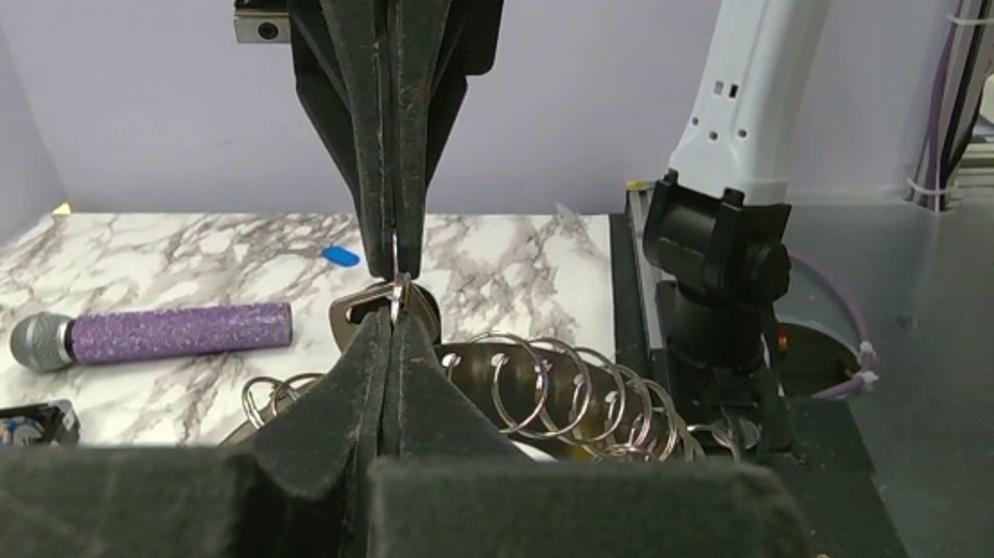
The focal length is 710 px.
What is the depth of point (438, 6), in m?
0.16
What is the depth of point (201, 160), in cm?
89.4
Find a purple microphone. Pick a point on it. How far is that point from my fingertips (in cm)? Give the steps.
Where the fingertips would meet: pixel (394, 334), depth: about 14.9 cm
Purple microphone: pixel (47, 343), depth: about 58.9 cm
Ahead = object depth - fingertip depth = 58.9 - 14.9 = 44.0 cm
Right of the fingertips: about -31.2 cm
Down from the fingertips: about 6.4 cm
Straight-line distance = sqrt(ahead^2 + right^2 + down^2) = sqrt(44.0^2 + (-31.2)^2 + 6.4^2) = 54.3 cm
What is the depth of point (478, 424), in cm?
8.9
